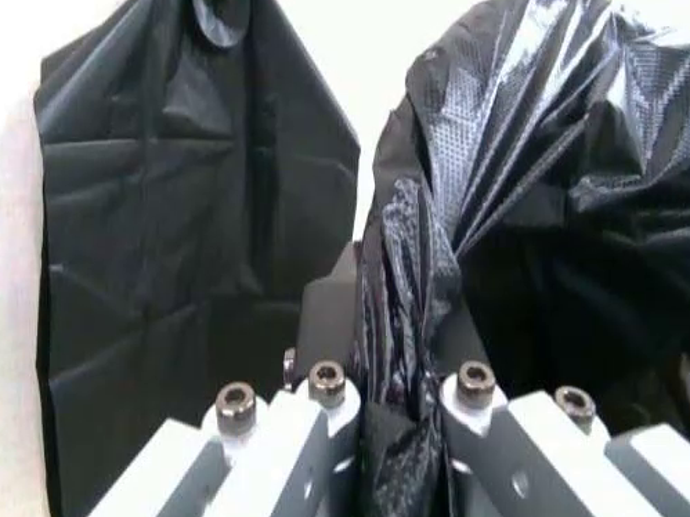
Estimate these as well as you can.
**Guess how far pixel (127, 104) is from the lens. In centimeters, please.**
31.4 cm or so.

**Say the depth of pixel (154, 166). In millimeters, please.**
I'd say 344 mm.

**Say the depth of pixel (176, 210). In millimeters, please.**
The depth is 375 mm.

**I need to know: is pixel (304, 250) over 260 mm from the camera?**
yes

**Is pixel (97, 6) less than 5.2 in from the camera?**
no

